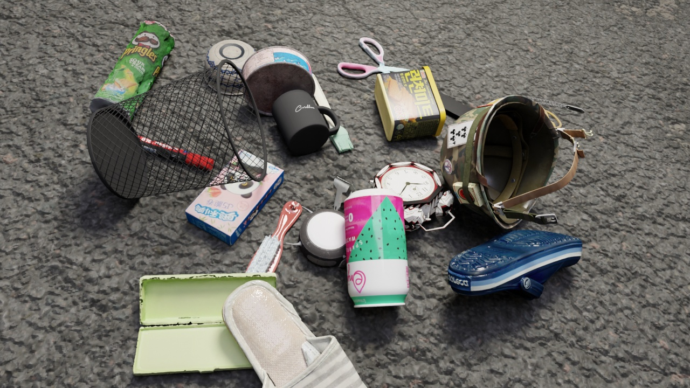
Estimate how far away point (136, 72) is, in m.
0.87
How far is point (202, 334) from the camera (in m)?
0.66
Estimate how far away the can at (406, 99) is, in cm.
93.9
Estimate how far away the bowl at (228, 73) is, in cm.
96.1
